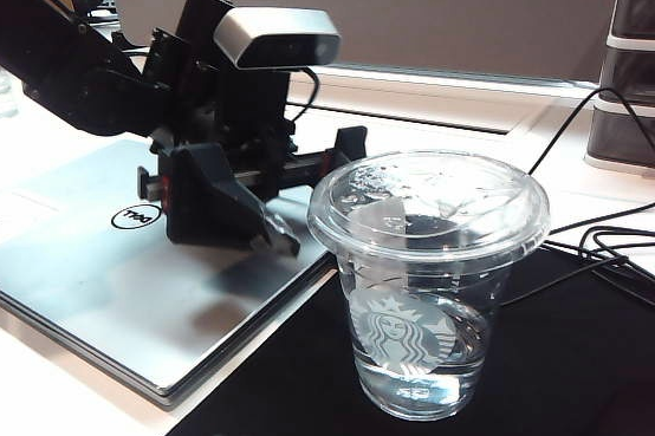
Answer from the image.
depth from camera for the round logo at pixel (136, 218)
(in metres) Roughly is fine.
around 0.43 metres

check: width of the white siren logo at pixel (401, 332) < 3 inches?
yep

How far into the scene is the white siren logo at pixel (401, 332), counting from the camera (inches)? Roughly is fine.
around 9 inches

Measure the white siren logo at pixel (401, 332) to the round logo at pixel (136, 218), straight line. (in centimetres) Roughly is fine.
around 27 centimetres

